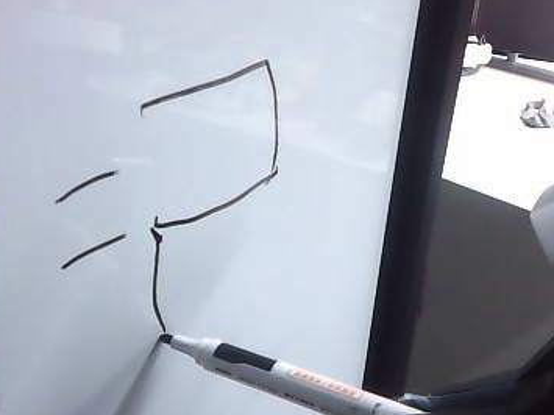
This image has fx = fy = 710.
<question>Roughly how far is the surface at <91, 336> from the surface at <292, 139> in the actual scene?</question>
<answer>Around 13.8 cm.</answer>
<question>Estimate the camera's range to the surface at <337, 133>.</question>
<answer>Around 38.8 cm.</answer>
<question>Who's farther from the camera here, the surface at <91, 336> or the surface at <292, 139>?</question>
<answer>The surface at <292, 139>.</answer>
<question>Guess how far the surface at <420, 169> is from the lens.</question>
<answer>Around 45.1 cm.</answer>
